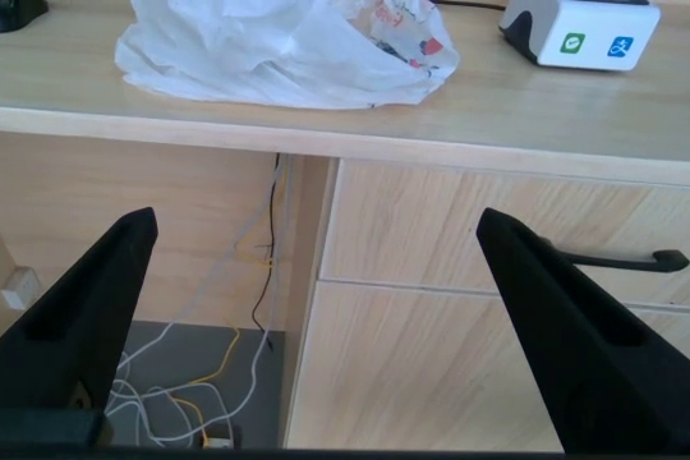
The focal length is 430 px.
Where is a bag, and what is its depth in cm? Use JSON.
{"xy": [263, 58], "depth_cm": 25.4}
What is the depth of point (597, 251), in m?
0.357
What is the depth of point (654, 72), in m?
0.431
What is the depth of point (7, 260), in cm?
109.9
